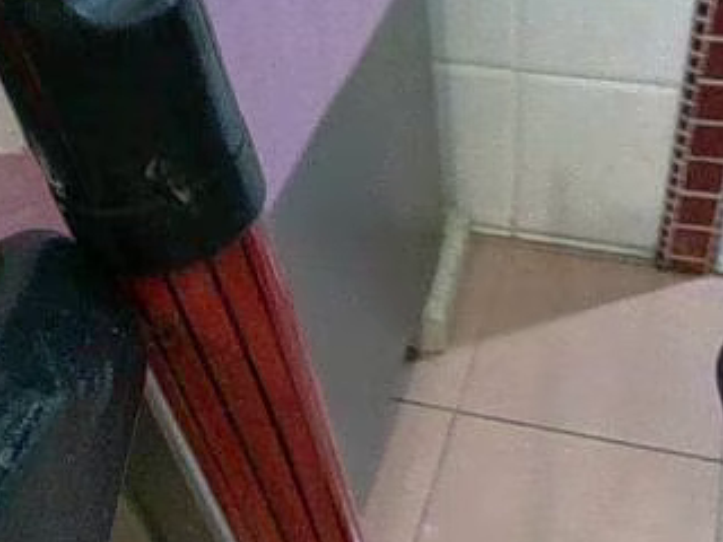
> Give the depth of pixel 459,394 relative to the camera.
105.4 cm
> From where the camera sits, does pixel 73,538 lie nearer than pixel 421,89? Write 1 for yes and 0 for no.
1
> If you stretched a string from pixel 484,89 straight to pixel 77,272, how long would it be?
103.7 cm
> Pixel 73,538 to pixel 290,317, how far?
3.7 cm
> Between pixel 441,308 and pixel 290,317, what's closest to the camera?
pixel 290,317
